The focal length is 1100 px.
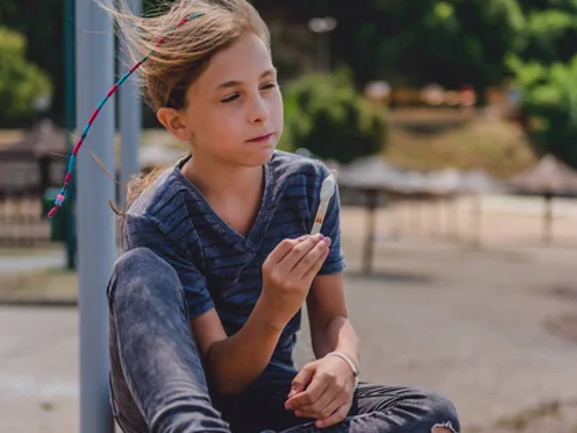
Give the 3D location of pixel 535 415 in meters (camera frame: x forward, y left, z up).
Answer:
(5.96, -1.35, -1.09)

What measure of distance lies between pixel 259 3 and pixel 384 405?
4263 cm

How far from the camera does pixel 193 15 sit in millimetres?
2296

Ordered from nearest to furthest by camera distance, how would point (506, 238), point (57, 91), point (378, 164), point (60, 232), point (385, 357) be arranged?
point (385, 357), point (60, 232), point (506, 238), point (378, 164), point (57, 91)

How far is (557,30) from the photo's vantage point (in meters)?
46.3

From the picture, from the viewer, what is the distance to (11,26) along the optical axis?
37.8 meters

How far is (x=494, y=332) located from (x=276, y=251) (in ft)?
23.8

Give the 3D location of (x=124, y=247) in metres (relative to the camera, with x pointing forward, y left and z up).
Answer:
(2.35, 0.35, -0.07)

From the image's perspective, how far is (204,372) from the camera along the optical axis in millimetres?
2233

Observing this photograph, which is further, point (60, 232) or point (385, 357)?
point (60, 232)

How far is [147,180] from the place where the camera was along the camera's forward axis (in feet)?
8.31

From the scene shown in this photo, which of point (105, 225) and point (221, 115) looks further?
point (105, 225)

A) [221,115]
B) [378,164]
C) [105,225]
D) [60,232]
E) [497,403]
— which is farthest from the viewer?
[378,164]

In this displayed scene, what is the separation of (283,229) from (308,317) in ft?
0.89

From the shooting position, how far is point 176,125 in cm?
238

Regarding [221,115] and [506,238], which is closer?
[221,115]

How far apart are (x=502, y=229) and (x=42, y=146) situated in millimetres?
11682

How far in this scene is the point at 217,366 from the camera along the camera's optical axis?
2238 mm

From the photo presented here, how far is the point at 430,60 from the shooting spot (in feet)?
151

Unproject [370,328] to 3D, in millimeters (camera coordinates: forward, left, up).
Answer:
(9094, -682, -930)

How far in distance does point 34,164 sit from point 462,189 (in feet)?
42.5

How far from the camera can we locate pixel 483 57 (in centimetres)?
4598

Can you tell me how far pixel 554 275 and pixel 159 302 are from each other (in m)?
13.3
